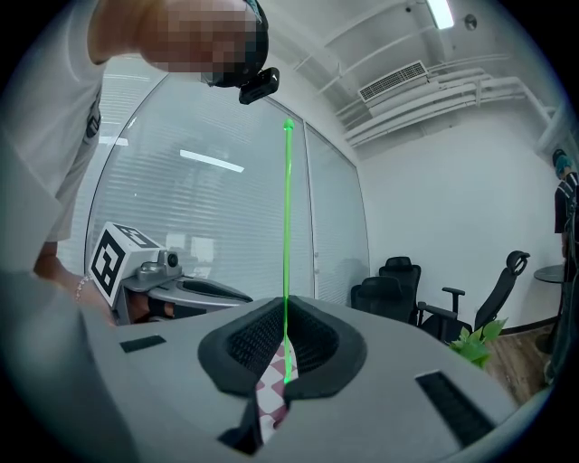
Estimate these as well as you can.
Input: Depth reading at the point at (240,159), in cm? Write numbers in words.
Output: sixty-three centimetres
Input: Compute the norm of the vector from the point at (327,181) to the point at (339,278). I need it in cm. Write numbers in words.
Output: eighty-two centimetres
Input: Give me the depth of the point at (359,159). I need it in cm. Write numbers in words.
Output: one hundred eighty-six centimetres
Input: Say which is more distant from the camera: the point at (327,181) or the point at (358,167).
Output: the point at (358,167)
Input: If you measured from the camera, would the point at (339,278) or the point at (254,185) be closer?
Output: the point at (254,185)
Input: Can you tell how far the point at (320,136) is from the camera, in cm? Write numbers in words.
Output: one hundred twenty-one centimetres
